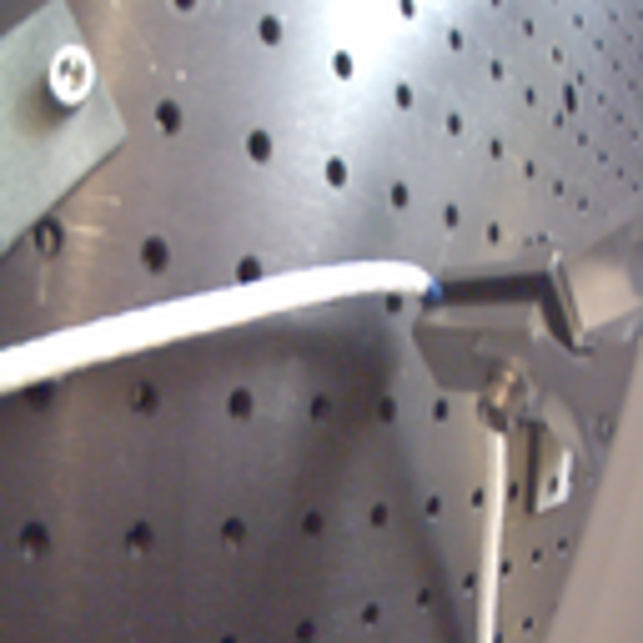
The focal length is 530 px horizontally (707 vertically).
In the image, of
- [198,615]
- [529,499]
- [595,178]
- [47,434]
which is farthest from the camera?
[595,178]

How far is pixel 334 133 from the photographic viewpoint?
0.478 feet

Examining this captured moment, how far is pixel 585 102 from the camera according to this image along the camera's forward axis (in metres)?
0.240

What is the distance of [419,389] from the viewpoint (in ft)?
0.553

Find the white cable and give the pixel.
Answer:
(228, 318)

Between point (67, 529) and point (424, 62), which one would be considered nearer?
point (67, 529)

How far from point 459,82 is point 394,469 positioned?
0.343 feet

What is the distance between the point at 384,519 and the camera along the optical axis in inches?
6.38

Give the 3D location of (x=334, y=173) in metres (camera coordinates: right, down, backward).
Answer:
(0.002, -0.034, -0.153)

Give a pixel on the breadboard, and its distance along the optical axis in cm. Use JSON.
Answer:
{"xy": [278, 529], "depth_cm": 13.7}

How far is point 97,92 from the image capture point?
0.339 feet

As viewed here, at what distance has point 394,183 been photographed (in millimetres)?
160

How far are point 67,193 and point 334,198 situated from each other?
72mm

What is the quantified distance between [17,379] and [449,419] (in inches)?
5.33

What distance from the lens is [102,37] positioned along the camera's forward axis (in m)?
0.106

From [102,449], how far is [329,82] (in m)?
0.095

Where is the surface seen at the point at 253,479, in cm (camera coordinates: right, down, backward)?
(-1.9, 3.0, -13.3)

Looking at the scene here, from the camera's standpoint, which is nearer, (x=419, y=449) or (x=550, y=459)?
(x=419, y=449)

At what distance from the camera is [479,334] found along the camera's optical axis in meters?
0.116
